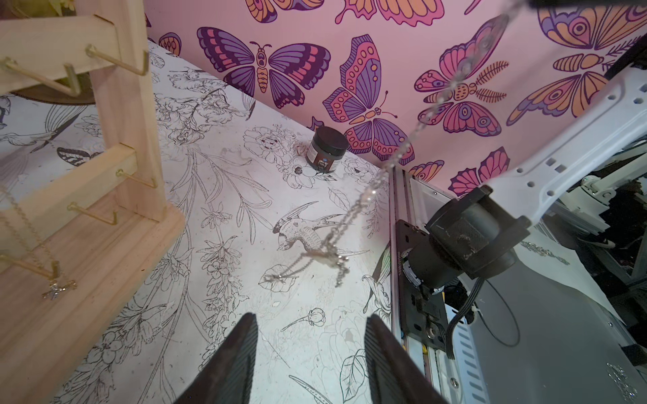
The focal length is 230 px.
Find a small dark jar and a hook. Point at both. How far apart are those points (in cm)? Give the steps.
Small dark jar: at (329, 145), depth ≈ 41.8 cm
Hook: at (50, 83), depth ≈ 11.6 cm
Offset across the image ≈ 16.8 cm
Depth offset = 41.8 − 11.6 = 30.2 cm
Distance = √(offset across the image² + depth offset²) = √(16.8² + 30.2²) = 34.6 cm
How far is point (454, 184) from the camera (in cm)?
59.7
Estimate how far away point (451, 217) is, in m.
0.27
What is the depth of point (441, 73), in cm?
46.9
